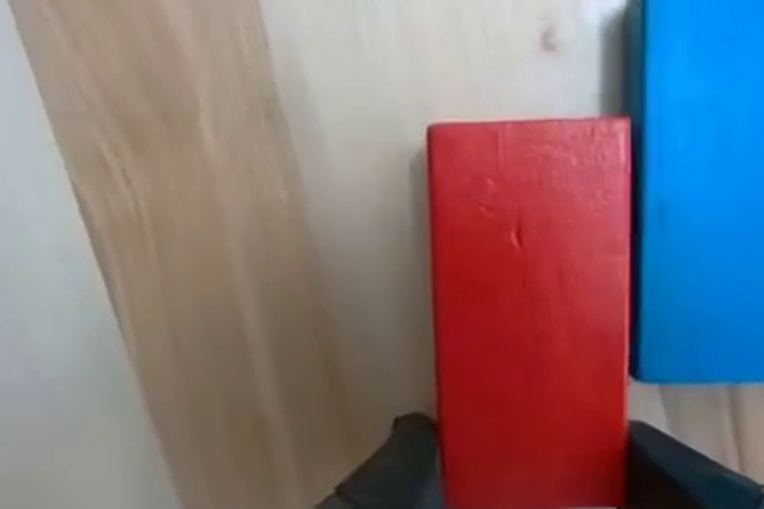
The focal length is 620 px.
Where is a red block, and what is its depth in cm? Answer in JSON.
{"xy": [529, 177], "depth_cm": 8.6}
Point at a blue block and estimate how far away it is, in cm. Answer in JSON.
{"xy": [736, 56], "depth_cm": 8.8}
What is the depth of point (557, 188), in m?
0.087
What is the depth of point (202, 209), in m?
0.104
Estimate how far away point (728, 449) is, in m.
0.110
